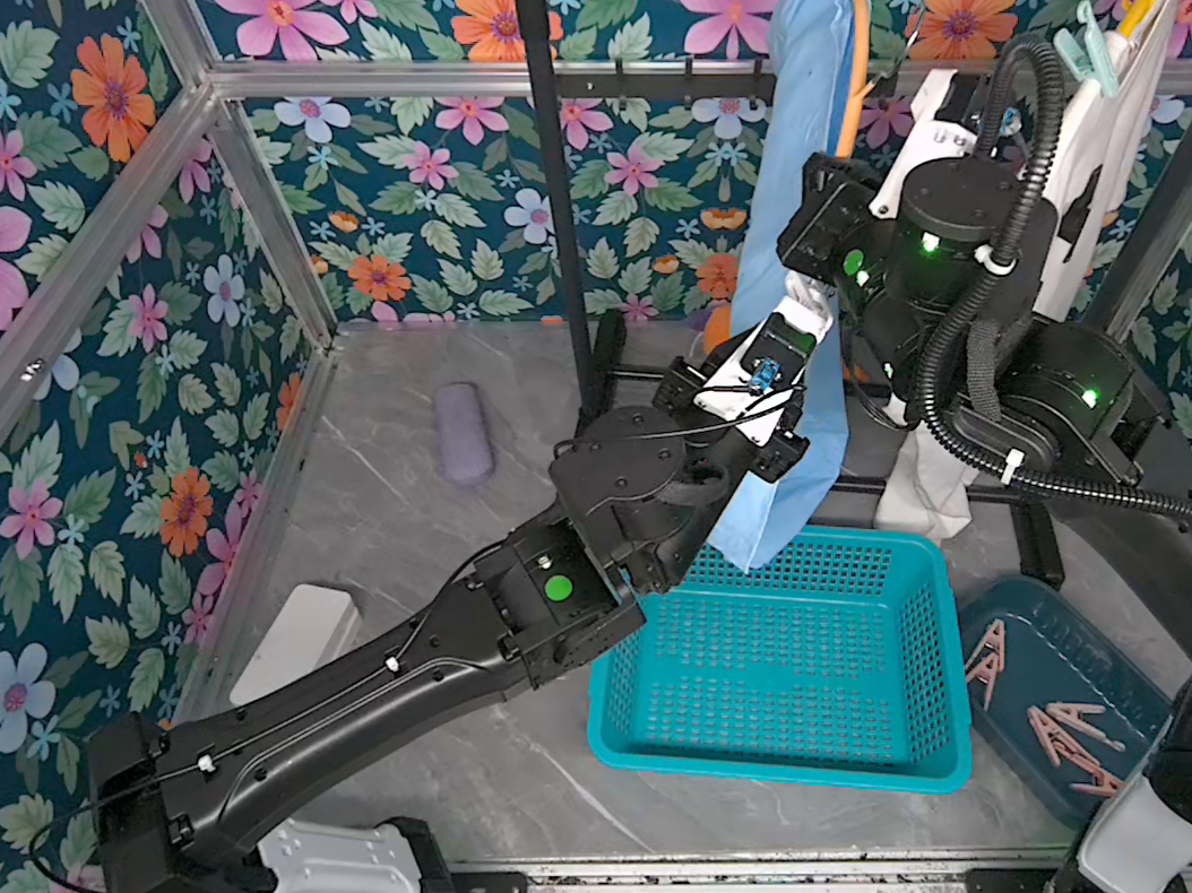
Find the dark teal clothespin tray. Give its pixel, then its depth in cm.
(1048, 679), 89.0 cm
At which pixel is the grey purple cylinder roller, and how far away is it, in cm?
(457, 405), 110.6 cm
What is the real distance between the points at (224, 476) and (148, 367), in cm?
19.4
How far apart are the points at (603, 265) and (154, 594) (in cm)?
67.2
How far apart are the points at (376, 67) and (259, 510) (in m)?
0.578
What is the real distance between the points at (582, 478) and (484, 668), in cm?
11.8
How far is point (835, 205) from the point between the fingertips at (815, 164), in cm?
10.7
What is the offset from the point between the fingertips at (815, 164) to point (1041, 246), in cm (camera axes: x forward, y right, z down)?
-20.5, 6.5, 9.6
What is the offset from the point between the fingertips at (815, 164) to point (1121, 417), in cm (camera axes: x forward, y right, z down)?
-16.7, 12.1, 17.2
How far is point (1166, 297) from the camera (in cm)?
114.9
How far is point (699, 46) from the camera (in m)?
0.932
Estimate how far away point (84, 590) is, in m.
0.792
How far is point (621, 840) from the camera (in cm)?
79.9
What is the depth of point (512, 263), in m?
1.179
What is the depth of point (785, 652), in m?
0.915
